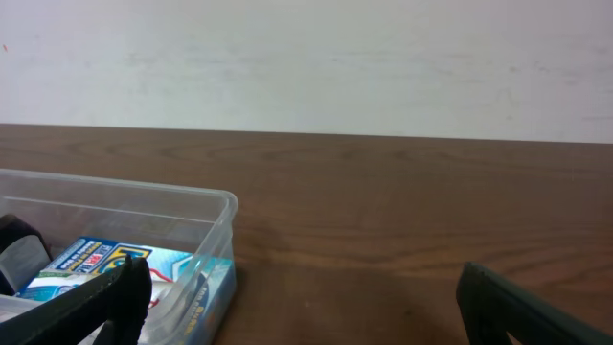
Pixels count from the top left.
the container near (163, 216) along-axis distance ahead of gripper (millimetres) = 182
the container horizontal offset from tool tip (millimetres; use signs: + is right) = -137
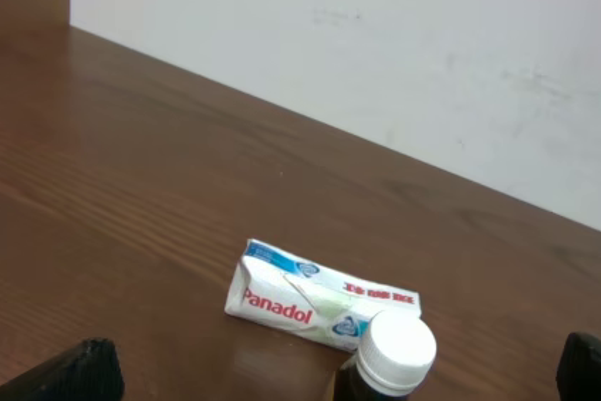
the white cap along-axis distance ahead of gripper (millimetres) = 66
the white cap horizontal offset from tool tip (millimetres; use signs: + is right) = +28
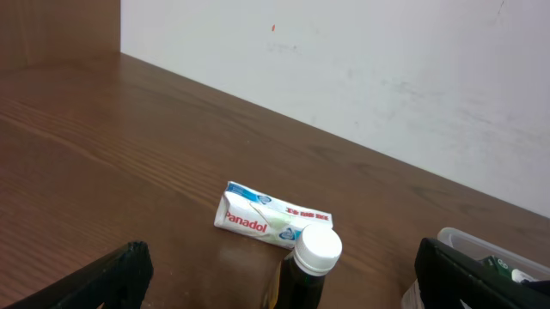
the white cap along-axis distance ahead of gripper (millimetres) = 67
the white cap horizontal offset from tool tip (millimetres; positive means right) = +28
